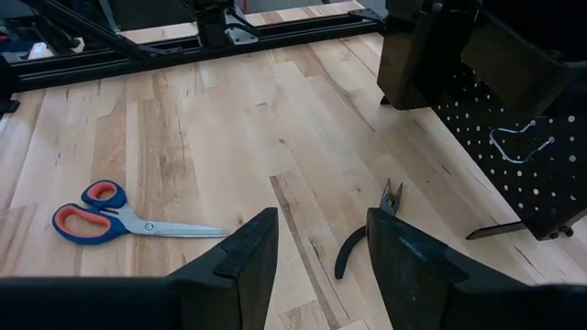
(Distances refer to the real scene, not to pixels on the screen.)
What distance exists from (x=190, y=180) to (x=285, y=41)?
38.5 centimetres

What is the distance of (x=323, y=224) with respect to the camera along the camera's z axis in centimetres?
34.6

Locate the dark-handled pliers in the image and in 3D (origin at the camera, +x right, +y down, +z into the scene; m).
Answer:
(349,247), at (0.060, 0.087, 0.320)

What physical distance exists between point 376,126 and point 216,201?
26.6cm

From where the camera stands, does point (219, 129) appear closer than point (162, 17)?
Yes

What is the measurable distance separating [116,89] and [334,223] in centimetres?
44.8

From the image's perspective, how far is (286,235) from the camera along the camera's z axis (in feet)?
1.101

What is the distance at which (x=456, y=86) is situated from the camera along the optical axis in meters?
0.394

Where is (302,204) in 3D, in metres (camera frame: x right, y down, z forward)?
(0.009, 0.047, 0.363)

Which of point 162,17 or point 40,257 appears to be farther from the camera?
point 162,17

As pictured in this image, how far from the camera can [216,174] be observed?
1.292 feet

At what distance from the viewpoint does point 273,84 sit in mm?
534

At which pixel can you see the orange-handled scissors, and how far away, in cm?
(106, 213), 34.3 cm

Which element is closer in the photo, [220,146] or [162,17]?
[220,146]

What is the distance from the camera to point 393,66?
398 millimetres

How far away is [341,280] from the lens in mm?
302

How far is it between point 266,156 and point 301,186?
0.235 feet

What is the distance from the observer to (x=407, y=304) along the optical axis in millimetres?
75

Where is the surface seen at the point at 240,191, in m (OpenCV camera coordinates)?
(-0.068, 0.032, 0.376)
